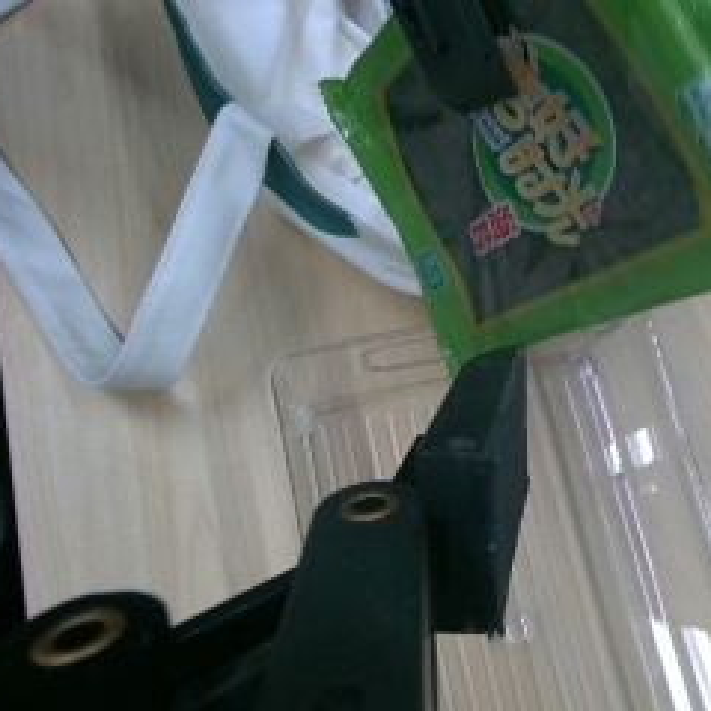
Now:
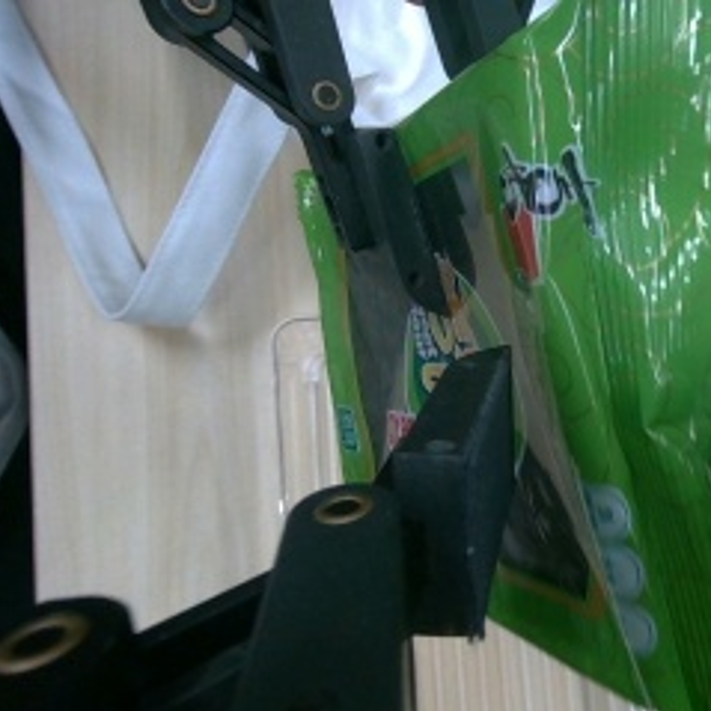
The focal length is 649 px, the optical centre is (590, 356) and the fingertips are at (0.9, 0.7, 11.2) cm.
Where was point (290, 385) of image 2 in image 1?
[286, 436]
